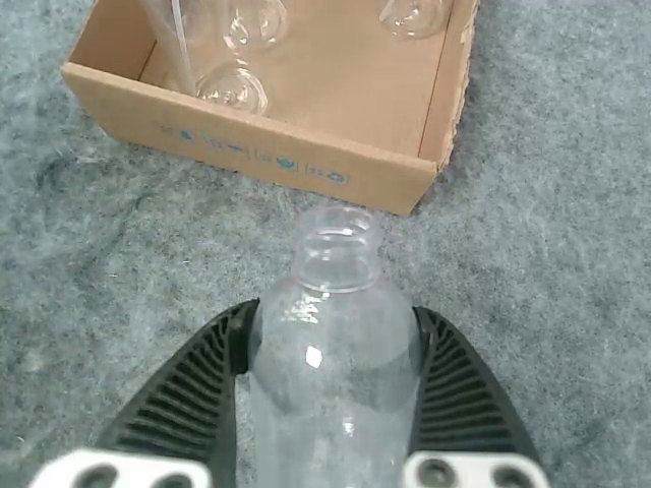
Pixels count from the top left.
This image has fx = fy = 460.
Compare point (523, 310) with point (533, 82): which one is closer to the camera?
A: point (523, 310)
B: point (533, 82)
-> A
Is the cardboard box at pixel (254, 163) nearer than 50 cm to the camera or not?
A: Yes
B: No
-> A
point (91, 19) or point (369, 54) nearer to camera
A: point (369, 54)
B: point (91, 19)
-> B
Distance of point (615, 23) from the lens?
A: 25.9 cm
B: 45.8 cm
-> A
i need the depth for point (154, 233)
A: 21.6 cm
B: 11.7 cm
C: 39.9 cm
-> A
Tell me the distance from the viewpoint to point (556, 236).
A: 13.2 cm
B: 22.1 cm
-> B
